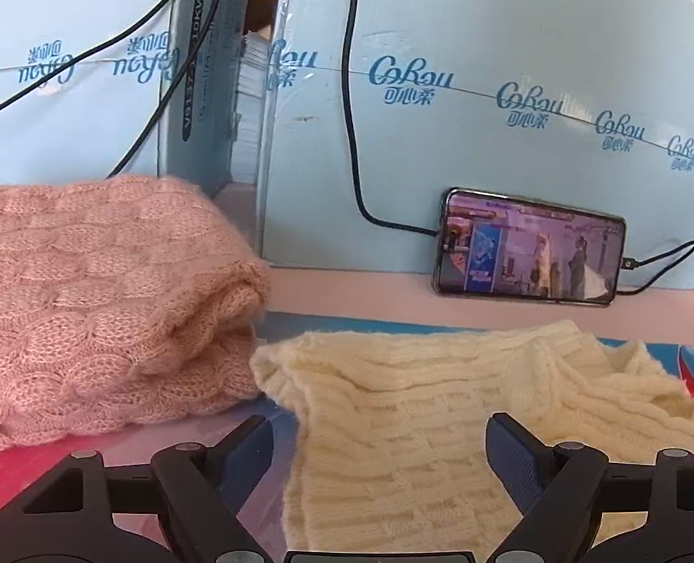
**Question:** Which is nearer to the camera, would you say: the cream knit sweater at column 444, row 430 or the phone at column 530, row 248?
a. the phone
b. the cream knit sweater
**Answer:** b. the cream knit sweater

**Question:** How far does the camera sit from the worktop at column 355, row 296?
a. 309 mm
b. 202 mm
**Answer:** a. 309 mm

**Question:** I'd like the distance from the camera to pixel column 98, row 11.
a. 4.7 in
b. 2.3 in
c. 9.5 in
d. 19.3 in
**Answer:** c. 9.5 in

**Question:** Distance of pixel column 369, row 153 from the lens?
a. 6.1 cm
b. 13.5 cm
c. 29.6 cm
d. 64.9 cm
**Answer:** c. 29.6 cm

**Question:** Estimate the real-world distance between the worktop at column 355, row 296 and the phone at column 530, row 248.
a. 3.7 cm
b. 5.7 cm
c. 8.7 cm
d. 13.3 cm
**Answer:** d. 13.3 cm

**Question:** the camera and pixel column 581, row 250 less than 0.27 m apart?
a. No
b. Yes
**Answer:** a. No

